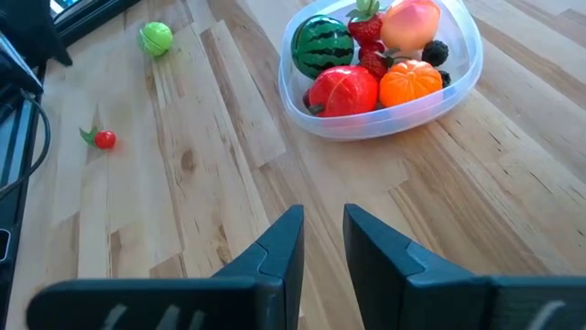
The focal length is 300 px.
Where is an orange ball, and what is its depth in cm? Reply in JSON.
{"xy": [409, 82], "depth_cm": 25.8}
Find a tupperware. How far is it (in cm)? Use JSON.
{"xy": [380, 63], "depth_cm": 28.1}
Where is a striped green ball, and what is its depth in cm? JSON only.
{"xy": [321, 46], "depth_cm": 28.9}
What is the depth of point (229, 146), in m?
0.34
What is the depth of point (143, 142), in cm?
39.3
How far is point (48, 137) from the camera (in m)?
0.48
